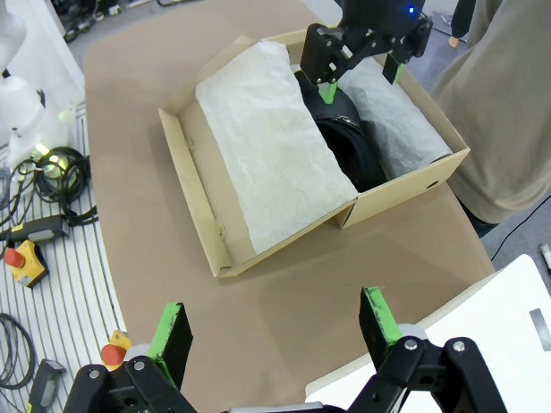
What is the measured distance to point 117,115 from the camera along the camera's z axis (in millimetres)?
602

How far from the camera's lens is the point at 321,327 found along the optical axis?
1.436ft

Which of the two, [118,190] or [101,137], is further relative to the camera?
[101,137]

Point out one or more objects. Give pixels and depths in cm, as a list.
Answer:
- tissue (303, 155): 43.1 cm

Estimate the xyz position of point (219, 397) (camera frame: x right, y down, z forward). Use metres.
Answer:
(-0.080, 0.269, 0.397)

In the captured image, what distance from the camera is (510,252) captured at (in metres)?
1.315

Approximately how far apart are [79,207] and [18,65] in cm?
131.0

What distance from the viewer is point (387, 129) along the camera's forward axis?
0.477 m

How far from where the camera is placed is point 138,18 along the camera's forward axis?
7.033 feet

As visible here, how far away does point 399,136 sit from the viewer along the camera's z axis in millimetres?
469

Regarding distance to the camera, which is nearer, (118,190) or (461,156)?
(461,156)

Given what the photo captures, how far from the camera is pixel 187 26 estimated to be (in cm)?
72.0

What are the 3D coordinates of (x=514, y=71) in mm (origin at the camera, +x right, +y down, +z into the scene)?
(407, -235, 410)

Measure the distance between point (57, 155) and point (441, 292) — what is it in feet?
2.879

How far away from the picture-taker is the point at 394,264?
0.473m

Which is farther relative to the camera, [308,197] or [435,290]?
[435,290]

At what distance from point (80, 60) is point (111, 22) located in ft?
1.565

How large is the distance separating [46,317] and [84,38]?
2471 mm
